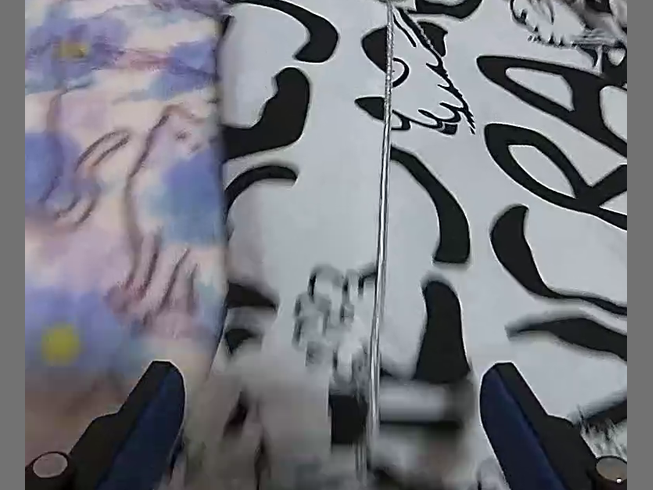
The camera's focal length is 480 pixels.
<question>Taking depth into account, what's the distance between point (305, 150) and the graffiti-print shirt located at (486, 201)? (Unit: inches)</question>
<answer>3in</answer>
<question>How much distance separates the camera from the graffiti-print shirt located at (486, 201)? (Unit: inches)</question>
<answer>8in</answer>
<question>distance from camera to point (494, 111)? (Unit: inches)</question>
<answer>9in</answer>
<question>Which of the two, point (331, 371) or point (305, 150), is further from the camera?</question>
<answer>point (305, 150)</answer>
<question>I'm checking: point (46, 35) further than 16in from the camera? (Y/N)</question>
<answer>N</answer>
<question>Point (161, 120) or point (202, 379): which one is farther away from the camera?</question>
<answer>point (161, 120)</answer>
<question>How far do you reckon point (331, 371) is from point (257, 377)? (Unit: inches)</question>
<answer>1in</answer>
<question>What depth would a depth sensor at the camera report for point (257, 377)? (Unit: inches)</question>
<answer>6in</answer>
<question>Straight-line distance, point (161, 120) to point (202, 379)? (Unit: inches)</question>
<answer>4in</answer>
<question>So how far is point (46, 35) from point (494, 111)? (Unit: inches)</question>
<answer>9in</answer>
